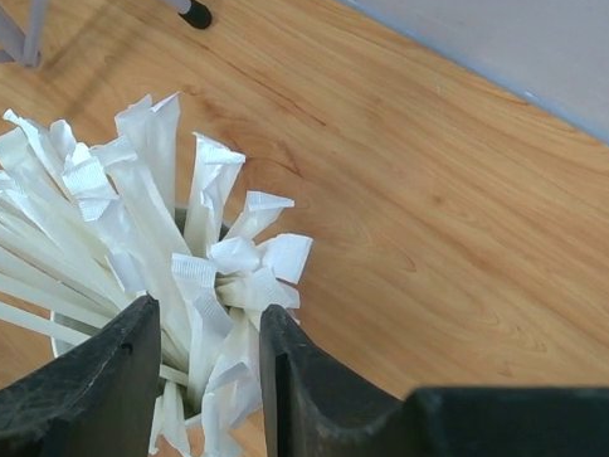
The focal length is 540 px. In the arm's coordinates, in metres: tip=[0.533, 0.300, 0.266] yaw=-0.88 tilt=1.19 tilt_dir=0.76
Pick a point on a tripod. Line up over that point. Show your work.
Tripod: at (18, 52)
Going straight down, the gripper lands at: (227, 325)
Error right in the picture: about -0.209 m
Error up in the picture: about 0.259 m
Picture right, in the arm's axes = (cos(yaw), sin(yaw)) = (cos(-0.88), sin(-0.88)) = (0.637, -0.771)
Picture up, in the arm's axes = (-sin(yaw), cos(yaw)) = (0.771, 0.637)
Move = error right * picture right + error up * picture up = -0.209 * (0.637, -0.771) + 0.259 * (0.771, 0.637) = (0.067, 0.326) m
Target = tip + move = (0.533, 0.300) + (0.067, 0.326) = (0.600, 0.626) m
Distance to move = sqrt(0.067^2 + 0.326^2) = 0.333 m
Lined up before moving (within 0.02 m)? 0.333 >= 0.02, so no
